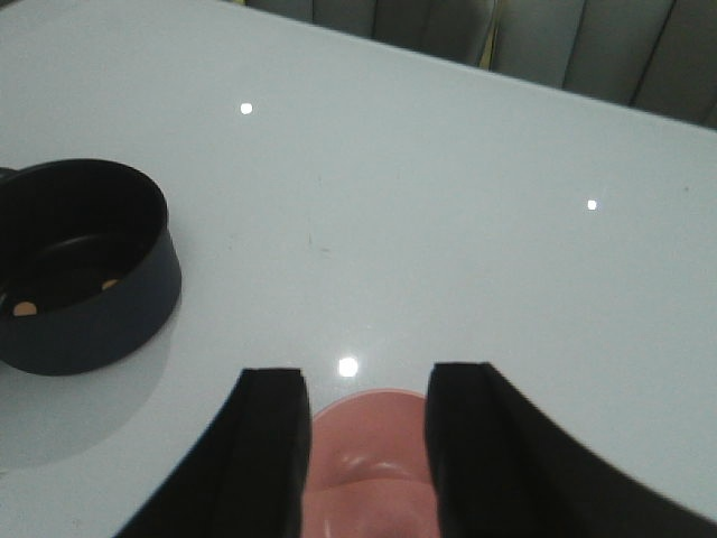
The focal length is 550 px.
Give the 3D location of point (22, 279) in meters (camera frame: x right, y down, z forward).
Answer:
(-0.301, 0.020, 0.491)

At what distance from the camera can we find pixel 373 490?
359mm

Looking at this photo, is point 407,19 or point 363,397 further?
point 407,19

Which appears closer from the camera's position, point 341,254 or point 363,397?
point 363,397

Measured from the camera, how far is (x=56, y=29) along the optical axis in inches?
33.29

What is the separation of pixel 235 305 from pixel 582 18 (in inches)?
29.87

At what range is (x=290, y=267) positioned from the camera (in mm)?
516

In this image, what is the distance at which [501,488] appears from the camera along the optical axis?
0.077 m

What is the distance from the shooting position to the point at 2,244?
0.473 metres

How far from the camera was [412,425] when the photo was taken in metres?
0.355

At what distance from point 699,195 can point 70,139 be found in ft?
2.333

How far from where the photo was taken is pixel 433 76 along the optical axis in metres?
0.758

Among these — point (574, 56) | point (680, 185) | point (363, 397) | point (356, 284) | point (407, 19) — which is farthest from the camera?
point (407, 19)

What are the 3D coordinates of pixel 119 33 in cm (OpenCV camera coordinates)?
(-36.8, -33.9, 83.8)

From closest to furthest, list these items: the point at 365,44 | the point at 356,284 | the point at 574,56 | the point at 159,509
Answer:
1. the point at 159,509
2. the point at 356,284
3. the point at 365,44
4. the point at 574,56

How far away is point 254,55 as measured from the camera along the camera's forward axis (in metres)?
0.796

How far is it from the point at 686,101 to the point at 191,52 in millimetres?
774

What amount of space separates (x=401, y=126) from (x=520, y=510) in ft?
2.095

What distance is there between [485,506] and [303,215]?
50.5 centimetres

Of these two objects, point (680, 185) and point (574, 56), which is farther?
point (574, 56)

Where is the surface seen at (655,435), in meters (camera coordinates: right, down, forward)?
(0.214, 0.130, 0.405)

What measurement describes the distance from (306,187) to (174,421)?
0.284 m

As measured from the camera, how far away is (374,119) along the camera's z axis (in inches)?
27.12
